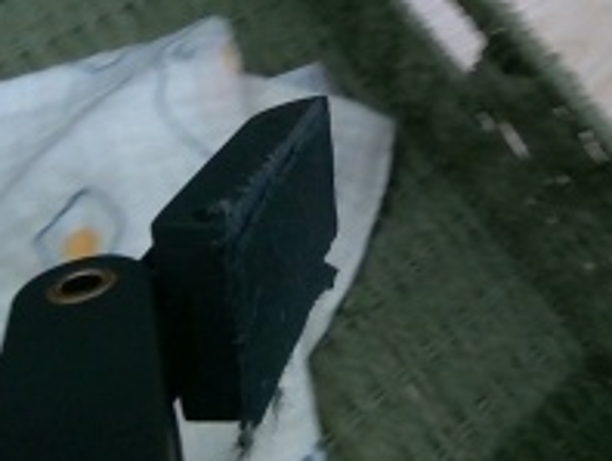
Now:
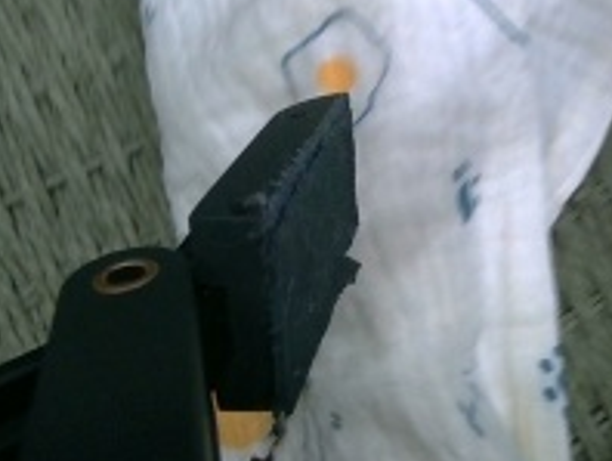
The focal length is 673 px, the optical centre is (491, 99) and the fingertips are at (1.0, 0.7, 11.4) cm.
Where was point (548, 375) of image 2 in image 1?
out of view
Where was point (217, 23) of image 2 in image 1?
out of view
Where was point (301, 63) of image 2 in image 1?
[51, 238]
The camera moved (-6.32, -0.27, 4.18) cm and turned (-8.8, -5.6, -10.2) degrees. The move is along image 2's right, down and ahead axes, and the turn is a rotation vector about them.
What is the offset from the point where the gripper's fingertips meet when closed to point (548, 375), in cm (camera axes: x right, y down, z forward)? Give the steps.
Match in image 1: out of view, so can't triangulate
Estimated depth ≈ 17.1 cm
Right of the camera = (x - centre x) · depth / focal length = (548 - 491) · 17.1 / 673 = 1.4 cm
Down from the camera = (y - centre y) · depth / focal length = (375 - 99) · 17.1 / 673 = 7.0 cm
From the fingertips = (right, down, depth) - fingertips = (1.4, 7.0, 17.1) - (1.0, 0.7, 11.4) = (0.4, 6.3, 5.7) cm
Is that point where the fingertips would close? no
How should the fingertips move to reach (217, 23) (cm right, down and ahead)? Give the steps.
Match in image 1: out of view, so can't triangulate
Estimated depth ≈ 17.0 cm
Right of the camera = (x - centre x) · depth / focal length = (217 - 491) · 17.0 / 673 = -6.9 cm
Down from the camera = (y - centre y) · depth / focal length = (23 - 99) · 17.0 / 673 = -1.9 cm
From the fingertips = (right, down, depth) - fingertips = (-6.9, -1.9, 17.0) - (1.0, 0.7, 11.4) = (-7.9, -2.6, 5.6) cm
Is that point where the fingertips would close? no
